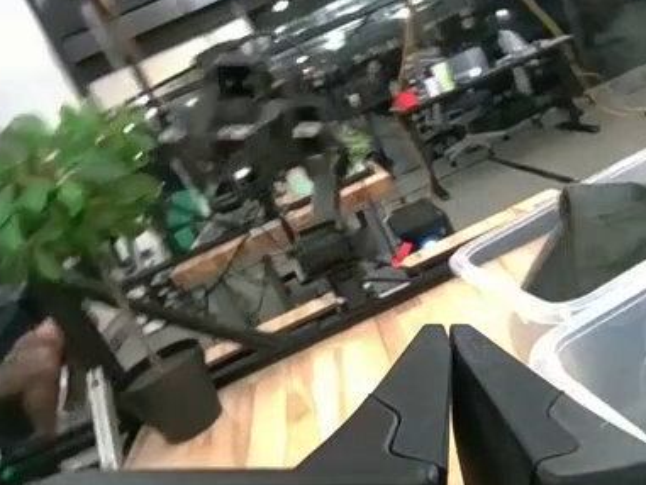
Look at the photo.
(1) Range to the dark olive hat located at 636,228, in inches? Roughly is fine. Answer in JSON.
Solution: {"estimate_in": 17}
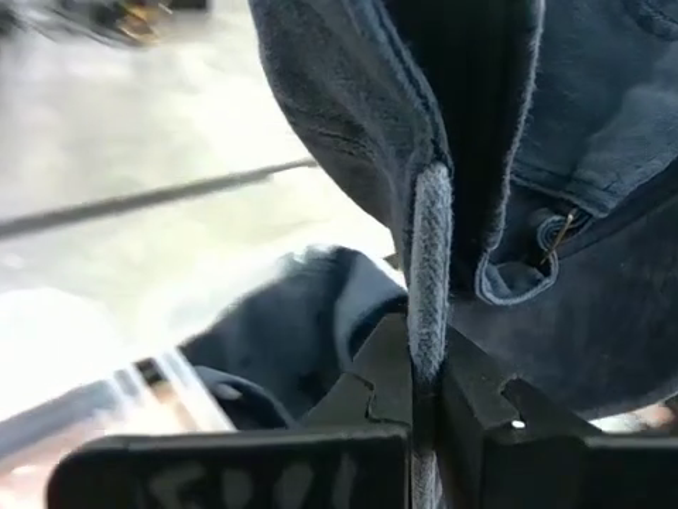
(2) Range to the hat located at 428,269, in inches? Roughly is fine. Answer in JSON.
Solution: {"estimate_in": 3}
